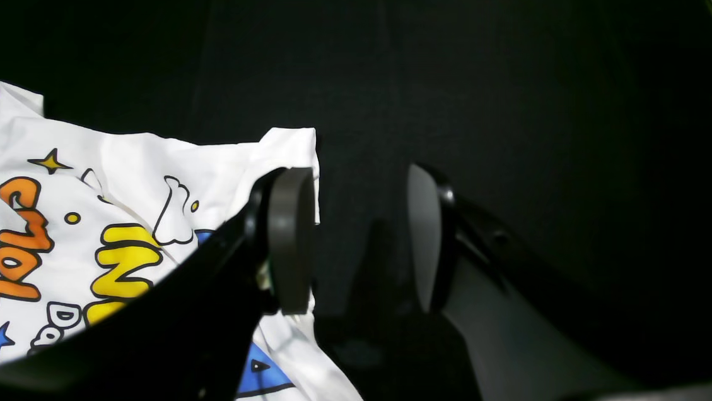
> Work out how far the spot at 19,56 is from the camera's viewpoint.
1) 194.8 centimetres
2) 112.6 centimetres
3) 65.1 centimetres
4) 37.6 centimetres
4) 37.6 centimetres
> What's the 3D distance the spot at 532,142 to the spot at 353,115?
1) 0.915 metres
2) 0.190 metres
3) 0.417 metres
2) 0.190 metres
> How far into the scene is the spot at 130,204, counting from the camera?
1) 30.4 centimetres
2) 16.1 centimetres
1) 30.4 centimetres
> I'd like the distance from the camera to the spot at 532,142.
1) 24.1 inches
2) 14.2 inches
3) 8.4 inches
2) 14.2 inches
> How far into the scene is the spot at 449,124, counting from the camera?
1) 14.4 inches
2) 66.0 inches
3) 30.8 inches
1) 14.4 inches
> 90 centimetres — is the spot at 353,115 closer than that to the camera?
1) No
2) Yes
2) Yes
